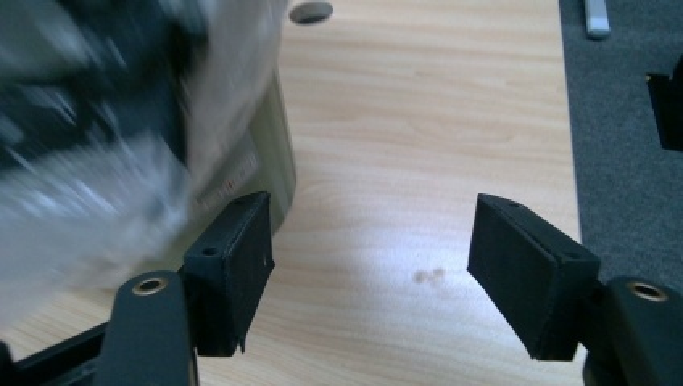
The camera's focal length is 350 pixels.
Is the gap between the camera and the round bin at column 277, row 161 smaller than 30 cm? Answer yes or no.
yes
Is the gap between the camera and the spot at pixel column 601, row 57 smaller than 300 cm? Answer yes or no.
yes
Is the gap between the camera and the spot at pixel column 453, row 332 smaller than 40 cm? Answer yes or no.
yes
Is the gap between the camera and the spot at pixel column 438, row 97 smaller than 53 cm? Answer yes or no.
yes
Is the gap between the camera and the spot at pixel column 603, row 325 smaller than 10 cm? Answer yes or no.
yes
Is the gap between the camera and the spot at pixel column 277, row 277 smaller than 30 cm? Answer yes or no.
yes
